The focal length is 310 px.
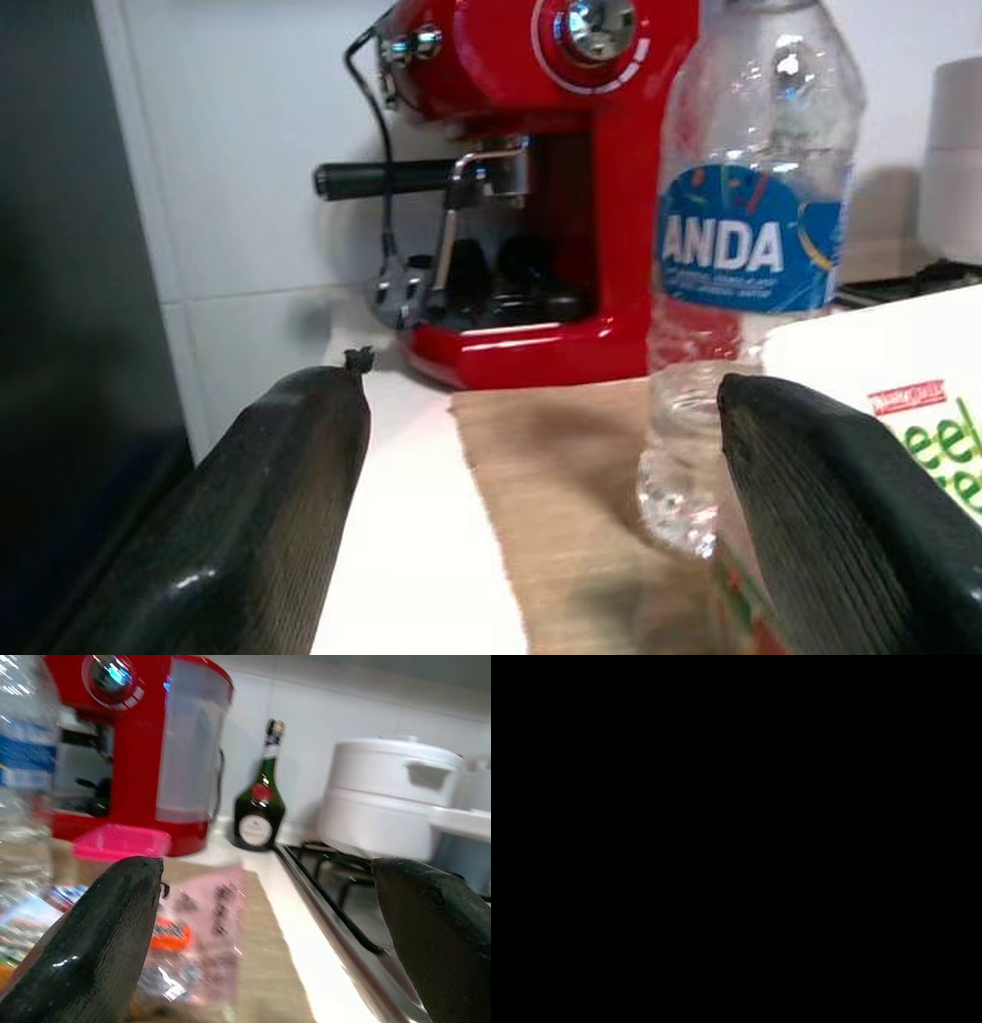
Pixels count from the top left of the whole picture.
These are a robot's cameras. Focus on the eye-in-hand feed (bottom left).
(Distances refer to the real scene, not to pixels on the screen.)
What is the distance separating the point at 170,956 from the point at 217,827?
0.497 m

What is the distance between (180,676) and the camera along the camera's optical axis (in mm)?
409

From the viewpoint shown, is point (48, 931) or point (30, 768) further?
point (30, 768)

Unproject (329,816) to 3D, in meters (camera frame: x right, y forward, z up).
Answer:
(0.143, 0.504, 0.027)

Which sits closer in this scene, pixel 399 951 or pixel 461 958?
pixel 461 958

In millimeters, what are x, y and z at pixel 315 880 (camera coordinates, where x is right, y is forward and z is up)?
(101, 423, -64)

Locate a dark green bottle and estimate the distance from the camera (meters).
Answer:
(259, 796), 0.558 meters

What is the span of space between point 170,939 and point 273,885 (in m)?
0.260

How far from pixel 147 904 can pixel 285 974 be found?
6.85 inches

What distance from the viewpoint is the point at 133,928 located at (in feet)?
0.240

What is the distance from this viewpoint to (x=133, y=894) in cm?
7.2

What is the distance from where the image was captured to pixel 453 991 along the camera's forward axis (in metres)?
0.065

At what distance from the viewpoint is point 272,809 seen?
0.560 meters

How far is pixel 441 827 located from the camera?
1.401 ft

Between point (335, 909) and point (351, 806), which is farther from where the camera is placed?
point (351, 806)

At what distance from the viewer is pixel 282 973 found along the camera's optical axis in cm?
22.5

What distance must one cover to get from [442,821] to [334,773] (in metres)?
0.174

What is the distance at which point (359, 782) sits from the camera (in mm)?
456
